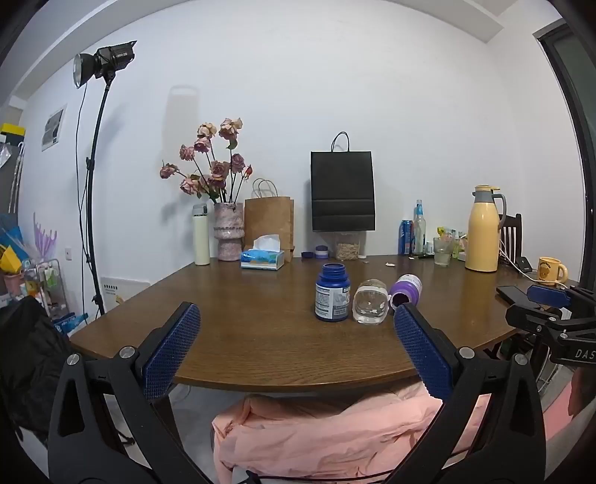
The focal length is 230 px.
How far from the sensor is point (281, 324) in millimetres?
386

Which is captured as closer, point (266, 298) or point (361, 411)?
point (361, 411)

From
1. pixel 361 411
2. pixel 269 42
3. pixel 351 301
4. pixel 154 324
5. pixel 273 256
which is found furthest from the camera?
pixel 269 42

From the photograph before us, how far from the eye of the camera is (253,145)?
3.170 feet

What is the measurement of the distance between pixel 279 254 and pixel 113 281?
1.050 metres

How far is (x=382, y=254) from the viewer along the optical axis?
40.90 inches

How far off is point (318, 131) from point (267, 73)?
0.415 metres

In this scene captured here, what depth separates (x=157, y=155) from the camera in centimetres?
95.5

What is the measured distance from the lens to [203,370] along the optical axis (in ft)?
0.785

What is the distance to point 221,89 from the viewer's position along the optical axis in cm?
92.9

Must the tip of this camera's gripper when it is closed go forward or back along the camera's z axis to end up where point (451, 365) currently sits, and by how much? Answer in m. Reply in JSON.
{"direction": "back", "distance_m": 0.076}

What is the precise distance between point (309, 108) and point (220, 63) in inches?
22.20

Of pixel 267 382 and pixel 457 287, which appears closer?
pixel 267 382

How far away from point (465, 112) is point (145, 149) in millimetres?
1850

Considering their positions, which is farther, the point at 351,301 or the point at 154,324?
the point at 351,301

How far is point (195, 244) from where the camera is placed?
82.1cm

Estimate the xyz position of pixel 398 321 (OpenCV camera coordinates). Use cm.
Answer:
(5.1, 4.2, 10.0)

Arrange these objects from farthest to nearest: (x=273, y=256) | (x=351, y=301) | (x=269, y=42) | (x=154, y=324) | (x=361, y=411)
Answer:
1. (x=269, y=42)
2. (x=273, y=256)
3. (x=351, y=301)
4. (x=154, y=324)
5. (x=361, y=411)

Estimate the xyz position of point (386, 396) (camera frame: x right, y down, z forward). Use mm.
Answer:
(130, 231, 254)

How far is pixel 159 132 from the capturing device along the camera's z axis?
3.087 feet

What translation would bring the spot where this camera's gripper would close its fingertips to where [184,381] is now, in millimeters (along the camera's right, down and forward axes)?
(-137, 143, 86)

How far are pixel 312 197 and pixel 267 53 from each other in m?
0.835

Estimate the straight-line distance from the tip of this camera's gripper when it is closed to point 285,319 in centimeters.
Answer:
29.7

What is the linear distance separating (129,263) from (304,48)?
1.490m

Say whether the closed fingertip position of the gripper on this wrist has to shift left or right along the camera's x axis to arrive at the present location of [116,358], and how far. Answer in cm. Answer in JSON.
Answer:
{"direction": "left", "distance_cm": 6.4}

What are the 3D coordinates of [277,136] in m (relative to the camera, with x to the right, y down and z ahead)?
(-0.083, -0.452, 0.965)

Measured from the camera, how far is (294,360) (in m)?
0.277
